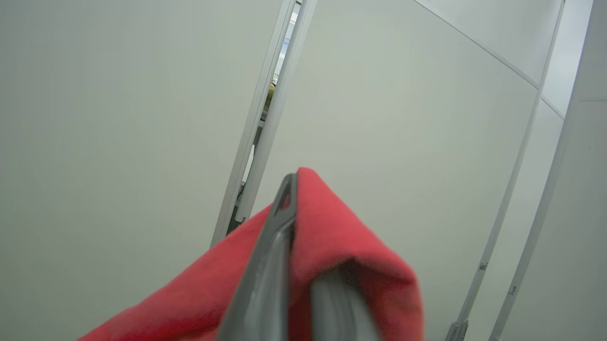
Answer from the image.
Let me know the depth of pixel (252, 99). [cm] Leave out the unit.
Answer:
56.6
How far does the camera sit from pixel (224, 171) (cm)? Leave out the unit.
Answer:
57.1
What's the camera's distance to pixel (407, 246) (cm)? Leave out the unit.
Answer:
87.3
What distance is pixel (245, 197) from the camera at (cm)? Leave out the unit.
Answer:
60.3
In this picture, how far from the camera is pixel (458, 320) (cm)? Leave out the unit.
Answer:
90.9
distance pixel (224, 171) and pixel (52, 267)
[cm] Leave out the unit.
Answer:
40.4
